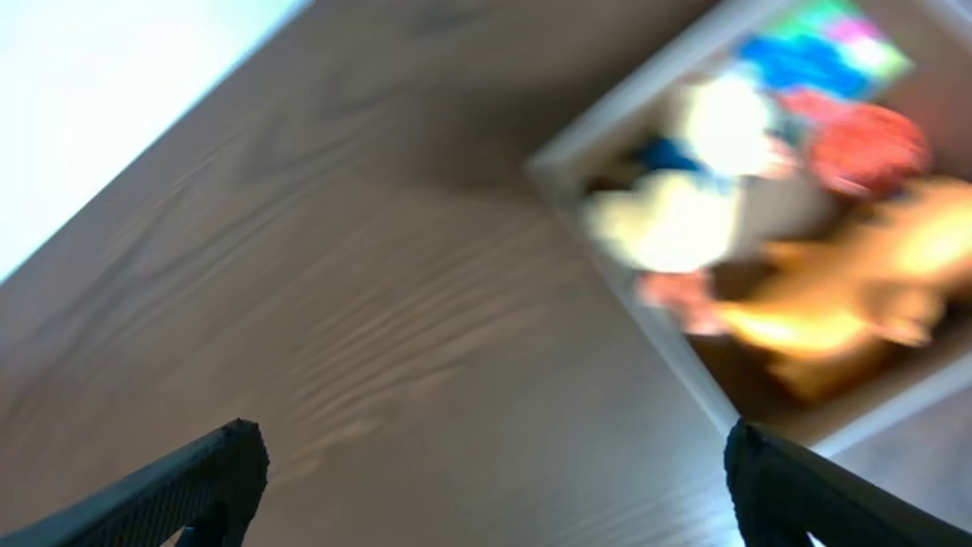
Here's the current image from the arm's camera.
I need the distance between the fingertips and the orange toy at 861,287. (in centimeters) 27.4
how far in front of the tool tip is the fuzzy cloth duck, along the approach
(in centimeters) 18.0
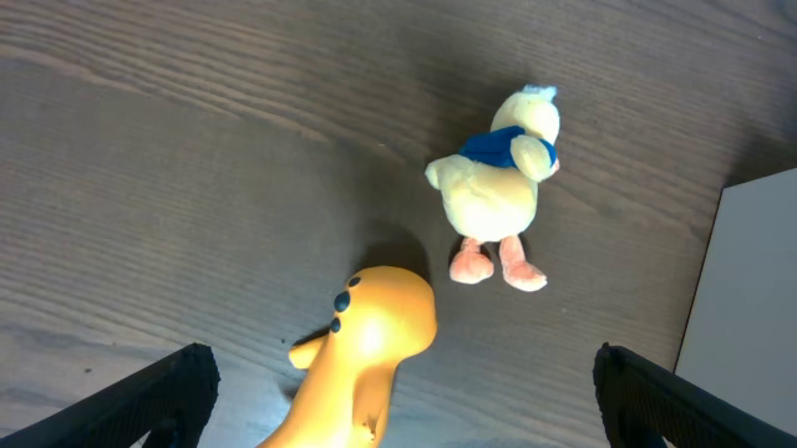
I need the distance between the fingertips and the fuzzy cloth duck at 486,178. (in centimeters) 18.5
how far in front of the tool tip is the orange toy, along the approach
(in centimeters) 11.9
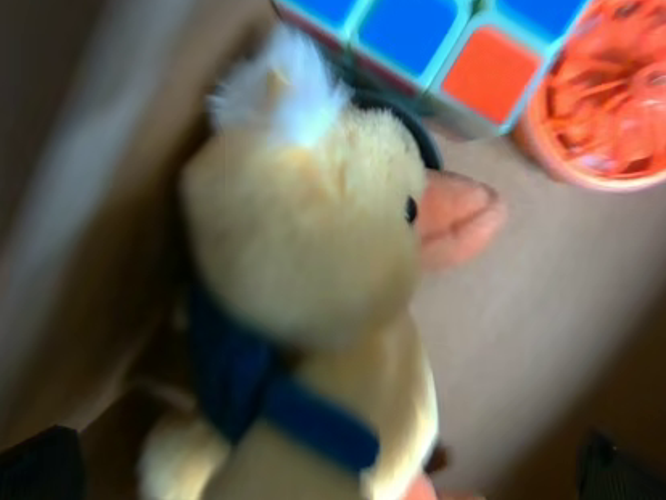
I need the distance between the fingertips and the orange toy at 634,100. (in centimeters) 12.2
